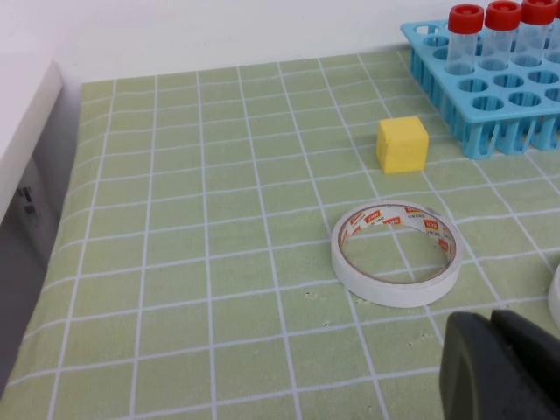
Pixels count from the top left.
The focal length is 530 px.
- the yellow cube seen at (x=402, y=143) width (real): 5 cm.
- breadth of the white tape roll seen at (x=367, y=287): 9 cm.
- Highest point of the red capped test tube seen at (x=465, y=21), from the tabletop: 11 cm.
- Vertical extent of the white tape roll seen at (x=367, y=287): 2 cm.
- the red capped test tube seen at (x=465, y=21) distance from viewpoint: 48 cm.
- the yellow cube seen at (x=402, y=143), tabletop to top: 4 cm.
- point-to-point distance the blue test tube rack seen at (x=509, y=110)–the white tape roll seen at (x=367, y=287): 21 cm.
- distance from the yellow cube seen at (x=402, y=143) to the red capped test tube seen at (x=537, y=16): 17 cm.
